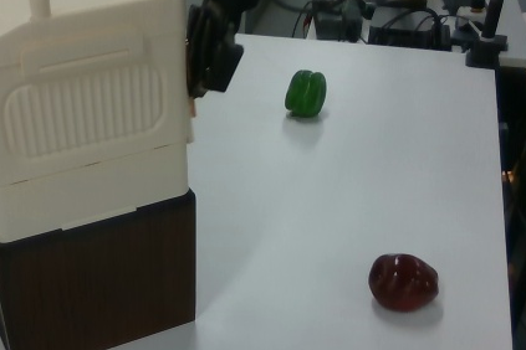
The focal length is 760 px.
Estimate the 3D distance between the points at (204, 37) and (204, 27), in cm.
1.1
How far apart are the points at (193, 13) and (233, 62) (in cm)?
11.3
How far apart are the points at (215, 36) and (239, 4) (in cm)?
4.4
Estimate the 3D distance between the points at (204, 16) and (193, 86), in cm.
8.0
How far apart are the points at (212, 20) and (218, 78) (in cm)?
6.5
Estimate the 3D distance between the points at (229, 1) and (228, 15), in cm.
1.5
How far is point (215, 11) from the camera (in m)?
0.851
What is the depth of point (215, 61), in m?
0.836
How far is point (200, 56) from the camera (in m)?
0.865
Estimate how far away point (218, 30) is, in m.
0.839
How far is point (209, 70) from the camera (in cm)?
84.9
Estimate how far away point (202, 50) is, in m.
0.862
